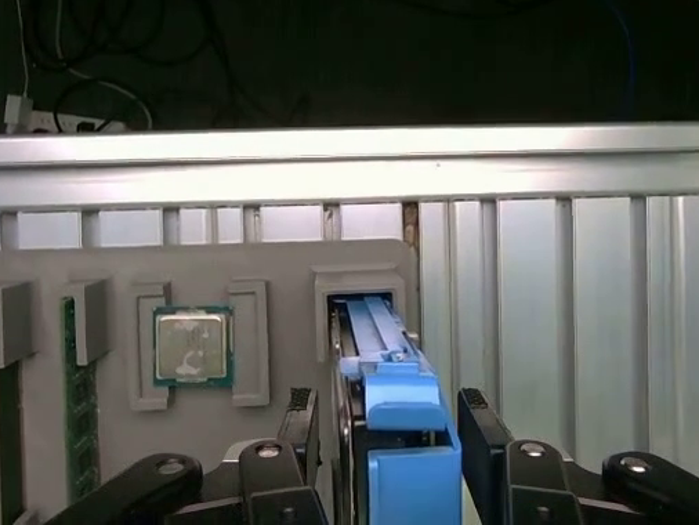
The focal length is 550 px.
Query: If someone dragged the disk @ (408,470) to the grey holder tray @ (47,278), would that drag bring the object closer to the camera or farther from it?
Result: farther
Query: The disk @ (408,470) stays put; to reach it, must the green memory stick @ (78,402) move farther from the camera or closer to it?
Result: closer
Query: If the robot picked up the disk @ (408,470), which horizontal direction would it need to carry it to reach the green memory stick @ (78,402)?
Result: left
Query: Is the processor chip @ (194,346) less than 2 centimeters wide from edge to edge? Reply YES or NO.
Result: NO
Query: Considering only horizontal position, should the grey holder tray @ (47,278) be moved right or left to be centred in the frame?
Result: right
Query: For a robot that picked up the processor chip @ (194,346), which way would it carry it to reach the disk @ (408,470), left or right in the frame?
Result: right
